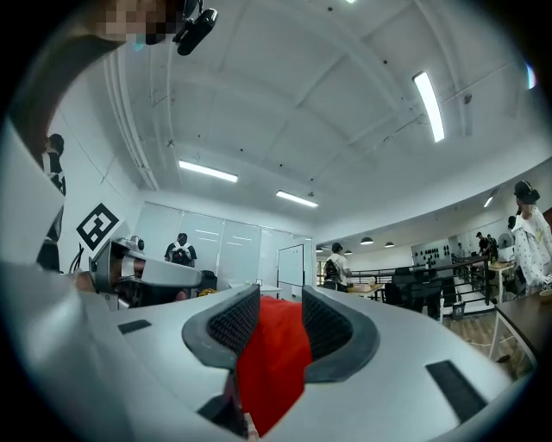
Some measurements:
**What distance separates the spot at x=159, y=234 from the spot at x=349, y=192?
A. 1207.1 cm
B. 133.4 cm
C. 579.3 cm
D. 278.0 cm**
C

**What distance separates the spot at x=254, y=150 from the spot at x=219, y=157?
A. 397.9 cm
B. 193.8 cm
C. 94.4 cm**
C

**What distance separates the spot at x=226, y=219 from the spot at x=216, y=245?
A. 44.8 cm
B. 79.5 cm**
B

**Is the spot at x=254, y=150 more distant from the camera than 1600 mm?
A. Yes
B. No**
A

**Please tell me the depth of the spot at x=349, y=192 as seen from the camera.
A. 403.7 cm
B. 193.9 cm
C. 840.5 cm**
A

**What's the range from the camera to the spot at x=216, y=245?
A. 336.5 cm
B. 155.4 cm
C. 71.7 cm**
A

